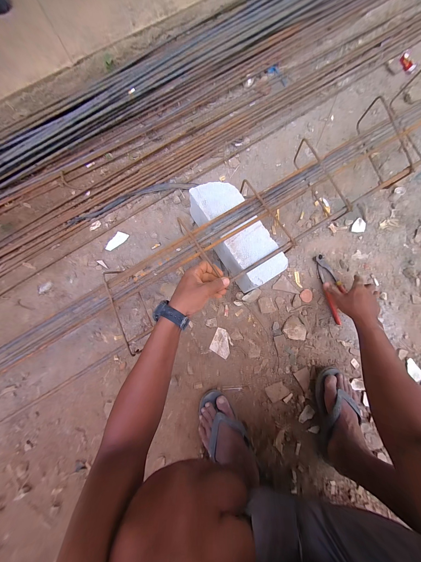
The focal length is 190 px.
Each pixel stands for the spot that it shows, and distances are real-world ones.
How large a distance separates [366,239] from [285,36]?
0.81 meters

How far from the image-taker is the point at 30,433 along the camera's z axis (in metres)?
0.56

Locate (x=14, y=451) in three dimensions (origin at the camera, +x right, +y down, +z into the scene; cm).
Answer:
(-55.8, 48.4, 54.8)

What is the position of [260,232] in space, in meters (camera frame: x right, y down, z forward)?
(0.114, -0.111, 0.439)

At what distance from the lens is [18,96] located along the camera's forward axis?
2.213ft

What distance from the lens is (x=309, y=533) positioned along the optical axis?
34.5cm

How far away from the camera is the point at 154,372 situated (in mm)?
334

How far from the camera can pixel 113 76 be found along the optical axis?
676 millimetres

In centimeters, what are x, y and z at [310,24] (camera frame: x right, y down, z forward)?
(37.1, -95.3, 71.7)

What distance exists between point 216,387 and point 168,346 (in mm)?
307

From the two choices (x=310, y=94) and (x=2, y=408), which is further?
(x=310, y=94)

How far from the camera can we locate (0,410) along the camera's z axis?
575 mm

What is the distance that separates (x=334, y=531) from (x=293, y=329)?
38.4cm

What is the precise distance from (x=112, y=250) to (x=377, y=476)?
2.848ft

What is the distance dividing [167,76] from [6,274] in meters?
0.88

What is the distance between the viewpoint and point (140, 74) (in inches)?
26.78

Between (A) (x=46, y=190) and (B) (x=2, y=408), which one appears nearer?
(B) (x=2, y=408)

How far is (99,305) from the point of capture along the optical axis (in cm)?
42.6

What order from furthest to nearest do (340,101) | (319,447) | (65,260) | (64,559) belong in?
(340,101) → (65,260) → (319,447) → (64,559)

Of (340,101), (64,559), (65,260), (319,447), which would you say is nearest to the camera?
(64,559)

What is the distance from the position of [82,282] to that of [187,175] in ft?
1.68

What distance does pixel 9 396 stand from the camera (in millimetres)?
576
